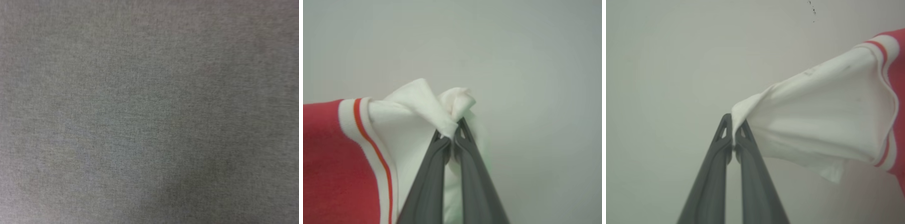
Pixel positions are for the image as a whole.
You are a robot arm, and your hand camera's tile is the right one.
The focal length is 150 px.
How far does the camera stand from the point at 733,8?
346 millimetres

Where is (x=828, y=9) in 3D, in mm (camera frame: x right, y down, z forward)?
(177, -249, 373)

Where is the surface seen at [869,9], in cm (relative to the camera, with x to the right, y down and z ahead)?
(27.9, -25.0, 37.5)

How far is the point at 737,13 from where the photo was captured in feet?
1.147

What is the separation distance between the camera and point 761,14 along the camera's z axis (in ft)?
1.175

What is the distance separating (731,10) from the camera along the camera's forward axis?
1.133ft

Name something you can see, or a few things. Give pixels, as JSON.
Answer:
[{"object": "white sleeve", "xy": [820, 109]}]

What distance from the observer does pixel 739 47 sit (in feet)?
1.281

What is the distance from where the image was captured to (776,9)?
0.362m

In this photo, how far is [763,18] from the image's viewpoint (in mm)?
362

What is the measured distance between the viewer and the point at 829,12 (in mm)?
375
